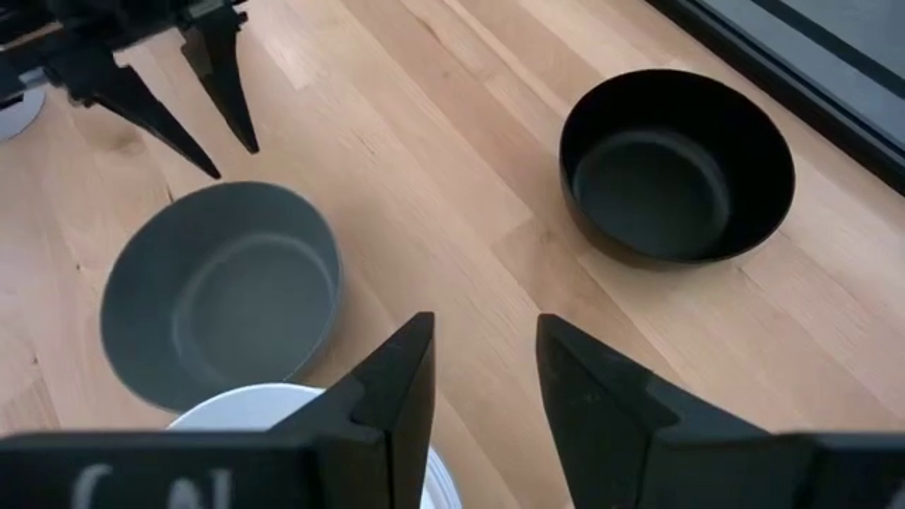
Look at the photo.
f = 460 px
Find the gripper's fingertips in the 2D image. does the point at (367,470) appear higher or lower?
lower
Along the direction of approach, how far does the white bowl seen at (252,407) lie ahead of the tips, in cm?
7.9 centimeters
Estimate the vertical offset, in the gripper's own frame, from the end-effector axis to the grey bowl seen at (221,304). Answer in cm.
down: 10.6 centimeters
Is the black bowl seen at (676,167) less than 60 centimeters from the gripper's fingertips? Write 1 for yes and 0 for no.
1
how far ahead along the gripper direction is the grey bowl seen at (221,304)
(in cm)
22.6 centimeters
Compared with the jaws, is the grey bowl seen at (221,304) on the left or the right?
left
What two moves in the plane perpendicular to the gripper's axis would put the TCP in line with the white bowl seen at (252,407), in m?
left: 0.105 meters, down: 0.086 meters
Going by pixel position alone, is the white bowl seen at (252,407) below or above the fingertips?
below
